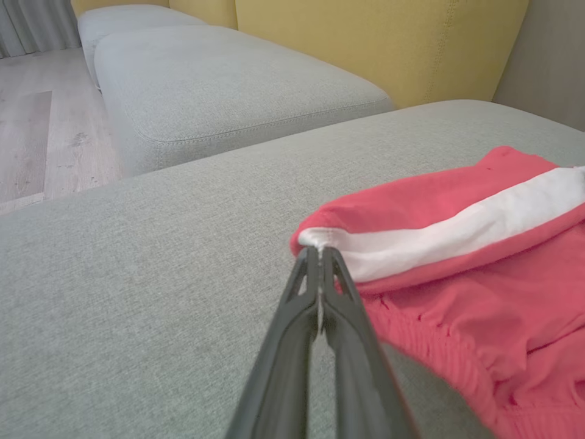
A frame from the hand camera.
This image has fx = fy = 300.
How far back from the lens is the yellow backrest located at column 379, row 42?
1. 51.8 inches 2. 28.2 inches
2.
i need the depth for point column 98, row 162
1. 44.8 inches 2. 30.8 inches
1.
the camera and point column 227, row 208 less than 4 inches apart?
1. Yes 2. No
2.
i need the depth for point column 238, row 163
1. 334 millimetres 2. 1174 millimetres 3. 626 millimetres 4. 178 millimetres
1.
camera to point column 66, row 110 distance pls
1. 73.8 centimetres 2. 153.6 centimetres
2.
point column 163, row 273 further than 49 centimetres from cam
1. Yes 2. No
2.
